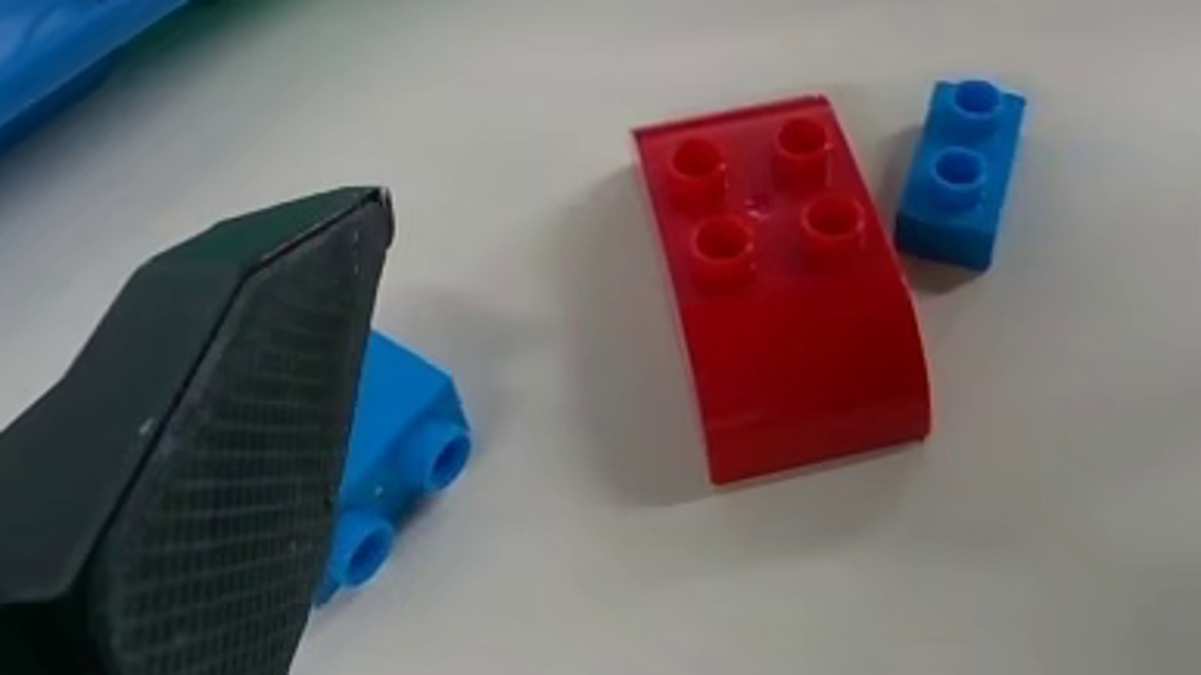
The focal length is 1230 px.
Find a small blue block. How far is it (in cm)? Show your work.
Position in the image: (956, 188)
Edge pixels: (915, 161), (1009, 183)
Apparent size = sqrt((1009 - 915)^2 + (183 - 161)^2) = 97 px
Actual size ≈ 1.6 cm
Distance from the camera = focal length * actual size / apparent size = 1230 * 1.6 / 97 = 20.3 cm
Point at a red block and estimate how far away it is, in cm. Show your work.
Position in the image: (798, 318)
Edge pixels: (681, 308), (893, 259)
Apparent size = sqrt((893 - 681)^2 + (308 - 259)^2) = 218 px
Actual size ≈ 3.0 cm
Distance from the camera = focal length * actual size / apparent size = 1230 * 3.0 / 218 = 16.9 cm
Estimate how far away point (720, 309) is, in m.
0.168
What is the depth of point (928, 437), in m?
0.170
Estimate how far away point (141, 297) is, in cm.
7.5
